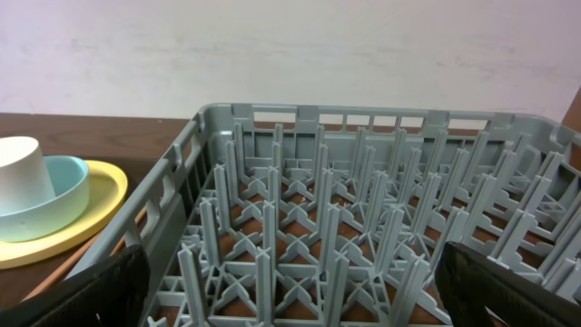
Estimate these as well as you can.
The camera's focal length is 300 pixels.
What is the distance between the camera and point (20, 63)? In cm, please.
Roughly 59.7 cm
What is the distance between the camera and point (36, 225)? In cm, please.
Roughly 30.3 cm
What is the distance between the camera and point (241, 299)? In cm, please.
Roughly 25.8 cm
What is the distance between the camera and point (443, 45)? In cm, please.
Roughly 54.4 cm
What is the distance between the camera and point (26, 247)? In cm, please.
Roughly 29.7 cm
What is the distance between the camera and point (357, 44)? In cm, please.
Roughly 55.1 cm
How long would a straight line from point (357, 44) to point (20, 63) be? In cm, please.
Roughly 67.9 cm
